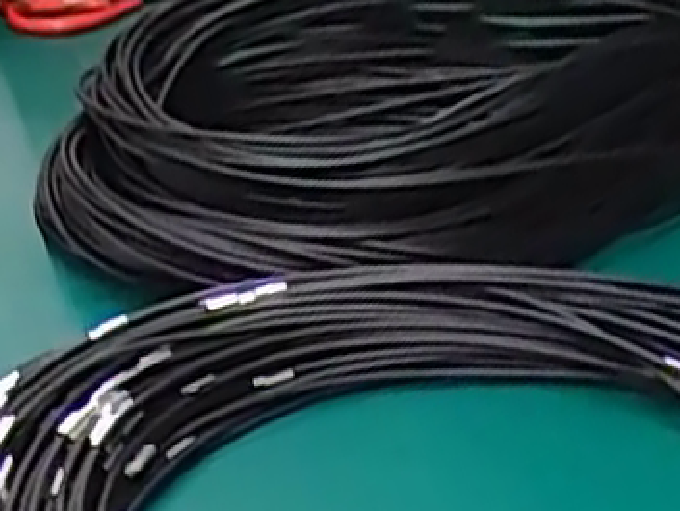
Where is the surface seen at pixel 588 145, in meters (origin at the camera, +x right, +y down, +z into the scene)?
(0.121, -0.053, 0.631)

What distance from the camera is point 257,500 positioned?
0.495 metres

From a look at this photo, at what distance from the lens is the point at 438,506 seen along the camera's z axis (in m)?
0.510

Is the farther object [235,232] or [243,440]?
[235,232]

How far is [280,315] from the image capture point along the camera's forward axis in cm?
54.6

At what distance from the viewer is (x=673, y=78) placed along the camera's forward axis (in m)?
0.654

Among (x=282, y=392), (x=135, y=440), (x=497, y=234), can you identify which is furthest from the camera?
(x=497, y=234)

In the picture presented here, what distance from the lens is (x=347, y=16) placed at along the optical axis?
715mm

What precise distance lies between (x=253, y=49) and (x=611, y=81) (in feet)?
0.615

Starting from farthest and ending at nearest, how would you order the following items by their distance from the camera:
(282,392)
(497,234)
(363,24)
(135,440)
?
1. (363,24)
2. (497,234)
3. (282,392)
4. (135,440)

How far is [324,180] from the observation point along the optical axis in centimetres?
60.1

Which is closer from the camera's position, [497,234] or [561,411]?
[561,411]

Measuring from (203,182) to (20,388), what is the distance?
14.4 centimetres

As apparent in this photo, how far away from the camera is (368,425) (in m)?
0.529

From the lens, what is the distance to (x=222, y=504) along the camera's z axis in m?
0.487

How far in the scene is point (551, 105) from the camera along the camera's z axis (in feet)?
2.032

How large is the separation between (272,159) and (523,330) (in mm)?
141

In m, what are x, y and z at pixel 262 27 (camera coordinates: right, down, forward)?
(-0.040, -0.119, 0.688)

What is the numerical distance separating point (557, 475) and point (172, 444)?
0.150 metres

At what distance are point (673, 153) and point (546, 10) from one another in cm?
10.6

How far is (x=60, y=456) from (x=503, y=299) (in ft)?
0.643

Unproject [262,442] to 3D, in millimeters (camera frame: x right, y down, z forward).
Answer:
(-30, 73, 513)

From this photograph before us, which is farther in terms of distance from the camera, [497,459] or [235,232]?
[235,232]
